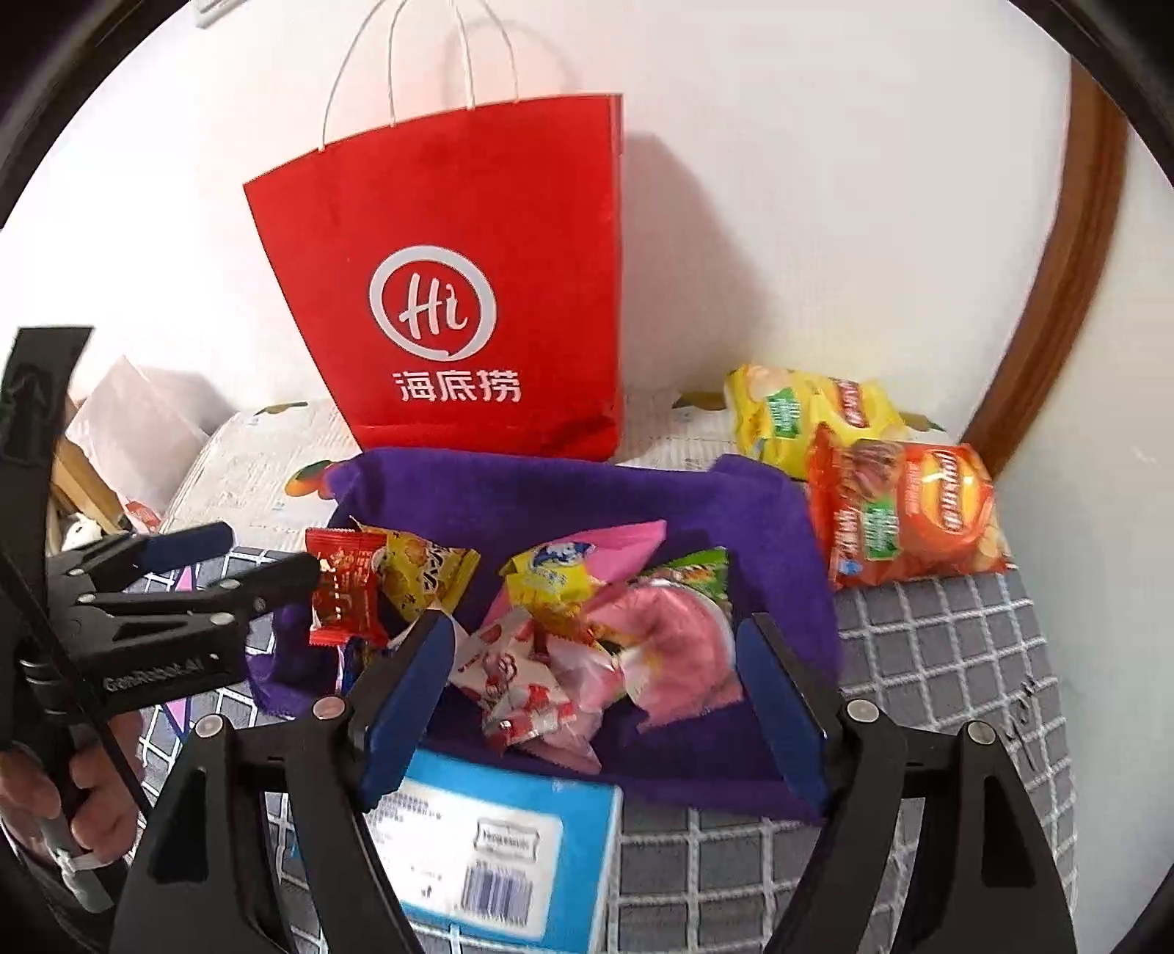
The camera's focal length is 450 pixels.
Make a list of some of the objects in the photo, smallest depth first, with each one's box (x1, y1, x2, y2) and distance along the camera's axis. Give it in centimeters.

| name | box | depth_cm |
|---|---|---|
| blue and white box | [368, 749, 621, 954] | 14.6 |
| pink snack packet | [588, 579, 743, 731] | 18.5 |
| yellow snack packet | [501, 542, 605, 644] | 22.4 |
| red paper bag | [245, 95, 621, 459] | 22.9 |
| green snack packet | [641, 547, 732, 618] | 24.1 |
| yellow snack packet | [354, 520, 480, 623] | 25.7 |
| red chip bag | [809, 426, 1007, 589] | 26.9 |
| purple fabric basket | [250, 448, 839, 820] | 32.4 |
| yellow chip bag | [726, 365, 908, 480] | 32.6 |

